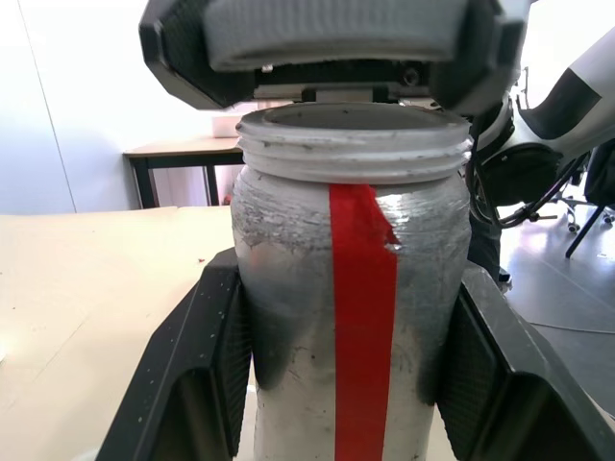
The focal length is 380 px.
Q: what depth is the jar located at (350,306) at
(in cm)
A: Roughly 6.2 cm from the viewpoint.
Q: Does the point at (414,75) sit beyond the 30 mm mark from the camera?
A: yes
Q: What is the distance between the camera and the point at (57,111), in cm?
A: Roughly 84.6 cm.
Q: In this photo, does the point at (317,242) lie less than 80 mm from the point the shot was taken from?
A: yes
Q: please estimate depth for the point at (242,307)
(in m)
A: Depth: 0.075 m.
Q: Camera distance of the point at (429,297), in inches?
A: The point at (429,297) sits about 2.5 in away.
